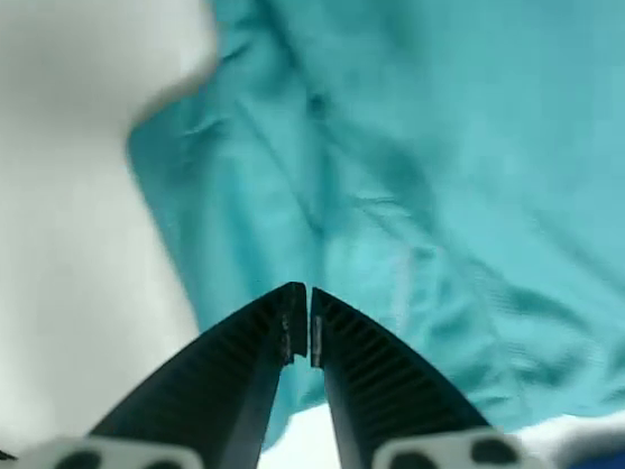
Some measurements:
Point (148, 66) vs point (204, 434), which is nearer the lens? point (204, 434)
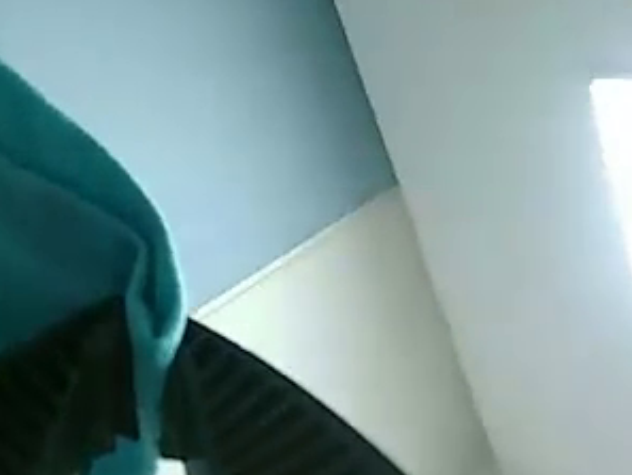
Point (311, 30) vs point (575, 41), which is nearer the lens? point (575, 41)
